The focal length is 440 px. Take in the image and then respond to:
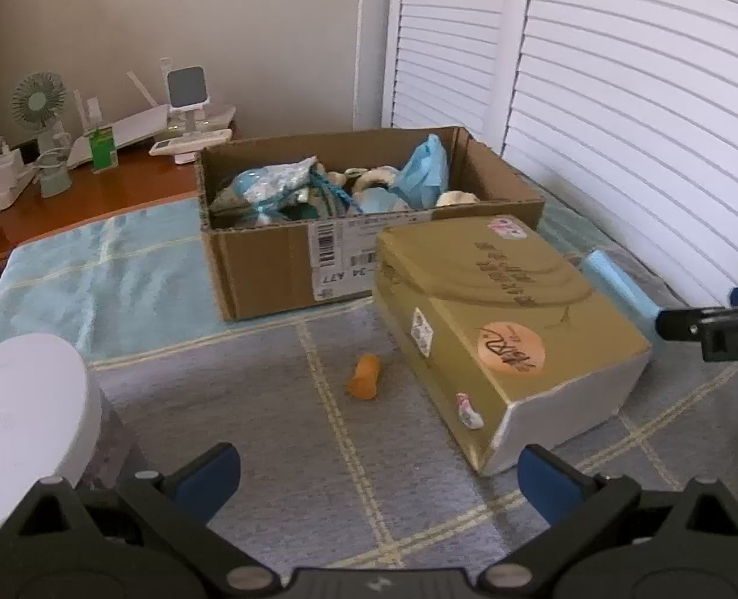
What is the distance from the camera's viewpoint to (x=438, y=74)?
704 millimetres

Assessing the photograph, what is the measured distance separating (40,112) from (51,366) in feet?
2.046

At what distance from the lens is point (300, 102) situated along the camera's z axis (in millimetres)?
899

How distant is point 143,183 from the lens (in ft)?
1.876

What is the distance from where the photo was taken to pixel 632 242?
1.229 ft

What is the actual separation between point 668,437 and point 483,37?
0.586 meters

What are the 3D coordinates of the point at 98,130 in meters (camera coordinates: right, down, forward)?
(-0.442, -0.289, 0.586)

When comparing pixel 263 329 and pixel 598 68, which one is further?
pixel 598 68

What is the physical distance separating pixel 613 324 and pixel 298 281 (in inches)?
6.98

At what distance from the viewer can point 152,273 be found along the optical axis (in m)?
0.308

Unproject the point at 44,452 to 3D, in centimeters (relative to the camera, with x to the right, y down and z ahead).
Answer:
(-11.4, 5.0, 11.6)

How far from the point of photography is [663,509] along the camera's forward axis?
0.070 metres

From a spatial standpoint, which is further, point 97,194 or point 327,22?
point 327,22

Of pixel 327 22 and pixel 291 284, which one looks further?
pixel 327 22

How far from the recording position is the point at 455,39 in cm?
62.1

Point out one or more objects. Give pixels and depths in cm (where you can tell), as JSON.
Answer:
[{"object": "white-lidded jar", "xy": [6, 420], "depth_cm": 12.3}, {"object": "wooden side table", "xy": [89, 196], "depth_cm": 55.2}, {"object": "masks", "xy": [621, 290]}]

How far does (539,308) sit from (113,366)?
0.243m

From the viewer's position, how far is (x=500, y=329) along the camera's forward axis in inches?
7.17
